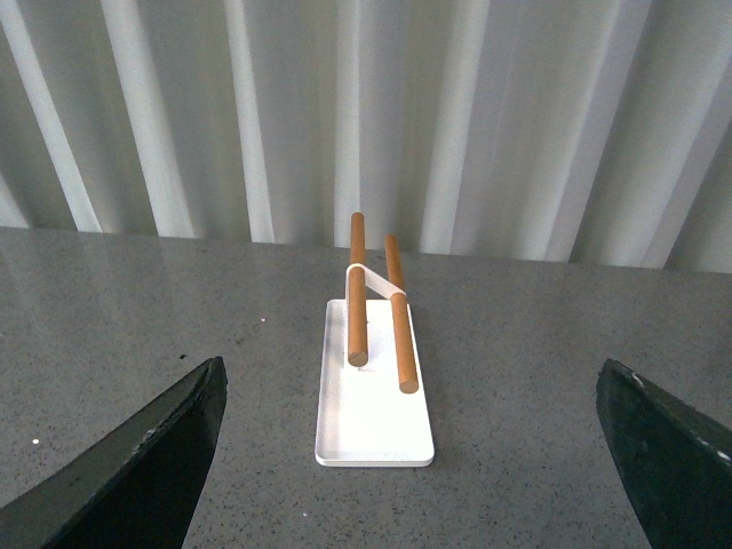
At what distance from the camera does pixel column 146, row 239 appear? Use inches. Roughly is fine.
29 inches from the camera.
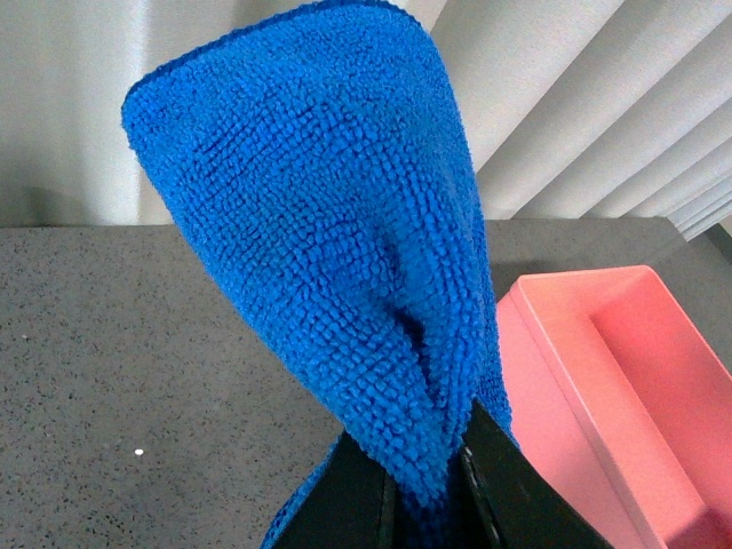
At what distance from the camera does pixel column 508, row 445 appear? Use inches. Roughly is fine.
3 inches from the camera.
